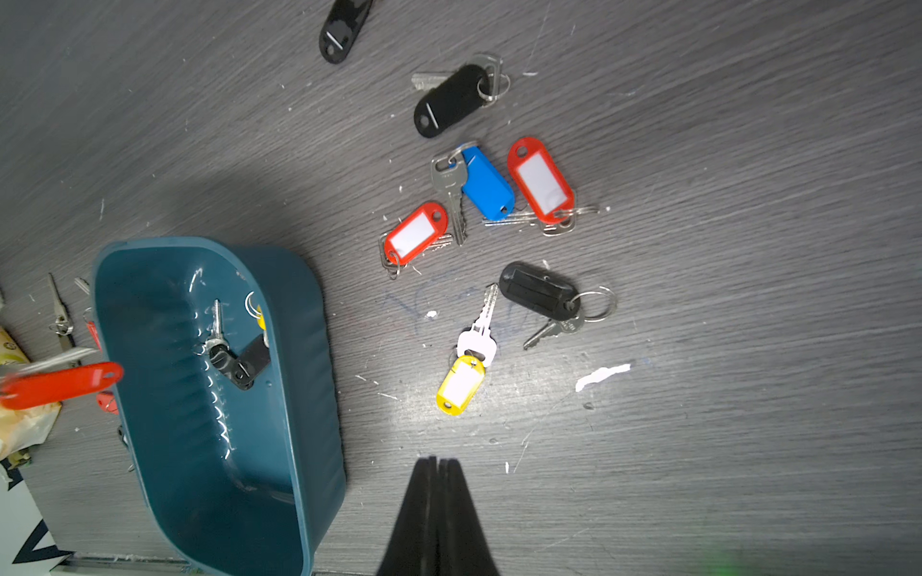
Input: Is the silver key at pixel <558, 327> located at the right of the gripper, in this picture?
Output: Yep.
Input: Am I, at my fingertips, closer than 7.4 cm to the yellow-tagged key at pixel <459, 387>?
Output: Nope.
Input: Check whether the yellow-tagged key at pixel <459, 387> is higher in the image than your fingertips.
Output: Yep.
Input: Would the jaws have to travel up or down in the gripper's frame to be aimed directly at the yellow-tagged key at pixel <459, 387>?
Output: It's down.
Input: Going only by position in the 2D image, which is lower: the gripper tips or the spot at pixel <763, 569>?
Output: The spot at pixel <763, 569> is lower in the 2D image.
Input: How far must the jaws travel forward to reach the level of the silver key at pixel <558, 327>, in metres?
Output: 0.106 m from the fingertips.
